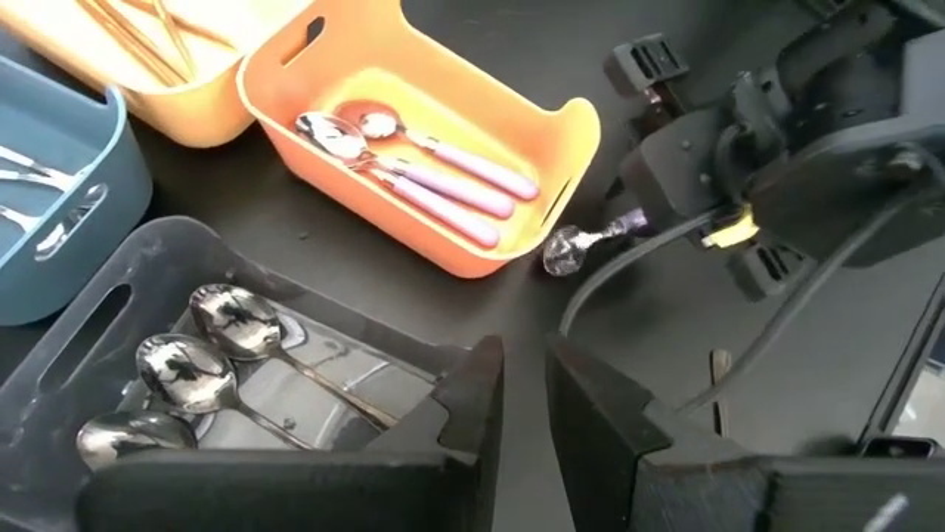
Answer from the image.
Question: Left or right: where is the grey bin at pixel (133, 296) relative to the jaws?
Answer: Left

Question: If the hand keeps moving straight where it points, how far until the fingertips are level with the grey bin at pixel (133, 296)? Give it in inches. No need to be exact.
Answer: 5in

